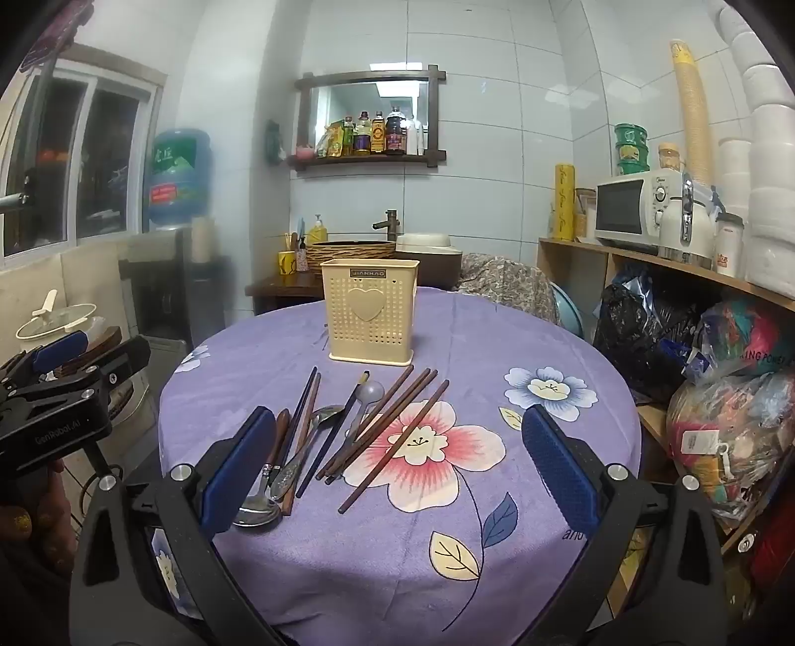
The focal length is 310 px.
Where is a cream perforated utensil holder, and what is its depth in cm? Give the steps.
Location: (368, 294)
Edge pixels: (326, 310), (413, 313)
Apparent size = √((413 − 326)² + (313 − 310)²) = 87 px
Physical size ≈ 13.1 cm
Depth = focal length × physical size ÷ apparent size = 310 × 13.1 ÷ 87 = 46.7 cm
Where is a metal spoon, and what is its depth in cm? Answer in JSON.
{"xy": [258, 510], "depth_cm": 18.4}
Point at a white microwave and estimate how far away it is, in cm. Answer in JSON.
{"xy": [630, 202], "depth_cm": 74.4}
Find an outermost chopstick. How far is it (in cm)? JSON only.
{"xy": [371, 476], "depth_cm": 24.8}
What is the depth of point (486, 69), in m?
1.139
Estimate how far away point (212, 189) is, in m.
1.028
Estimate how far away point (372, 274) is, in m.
0.425
